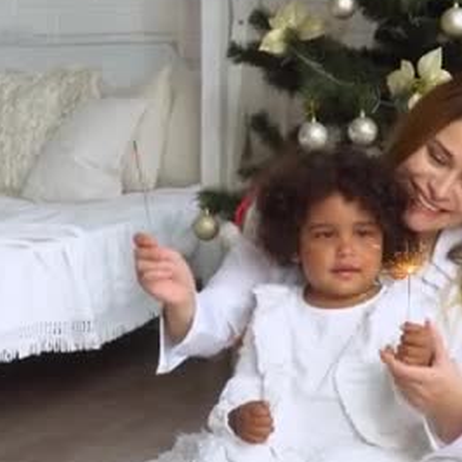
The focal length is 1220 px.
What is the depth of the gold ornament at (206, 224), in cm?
238.9
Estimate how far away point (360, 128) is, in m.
2.125
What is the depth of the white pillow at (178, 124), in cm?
294.9
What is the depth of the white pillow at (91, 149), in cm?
278.3
